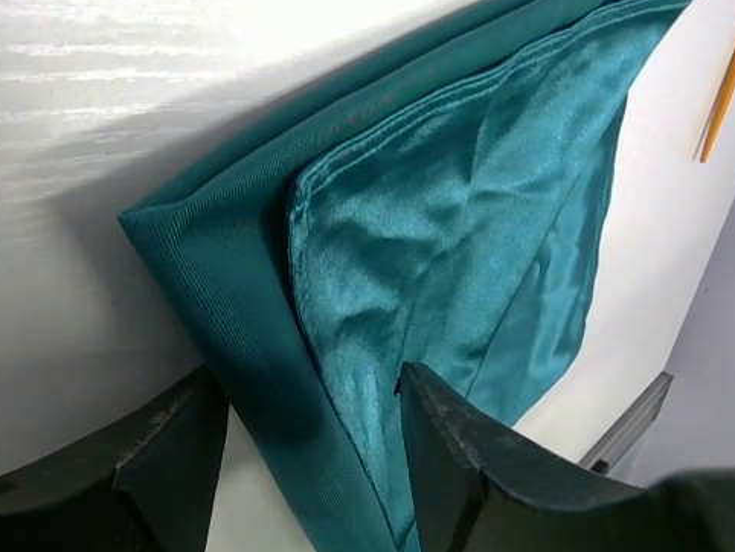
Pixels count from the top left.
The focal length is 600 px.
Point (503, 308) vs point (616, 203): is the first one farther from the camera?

No.

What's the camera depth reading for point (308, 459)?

Around 16 cm.

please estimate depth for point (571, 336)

Around 34 cm.

